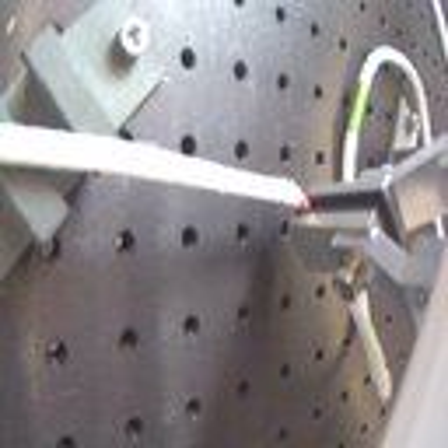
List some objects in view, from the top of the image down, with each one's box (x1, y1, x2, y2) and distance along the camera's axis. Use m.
1. gray plastic bracket: [0, 0, 164, 280], 0.079 m
2. metal screw: [119, 18, 150, 60], 0.111 m

